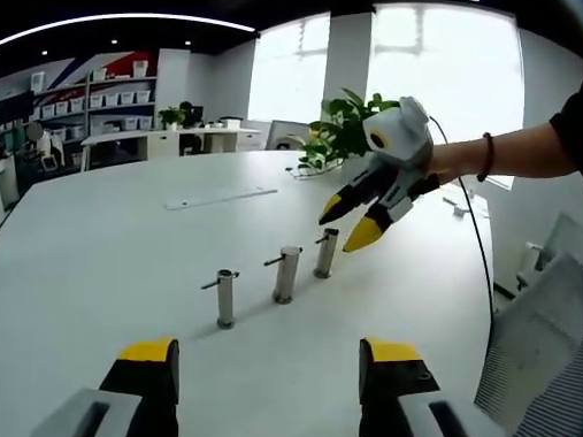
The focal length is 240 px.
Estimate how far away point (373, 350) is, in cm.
9.0
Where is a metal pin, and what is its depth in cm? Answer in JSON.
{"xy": [322, 271], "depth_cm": 31.8}
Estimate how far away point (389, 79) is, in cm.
200.5
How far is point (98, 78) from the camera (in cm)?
324.2
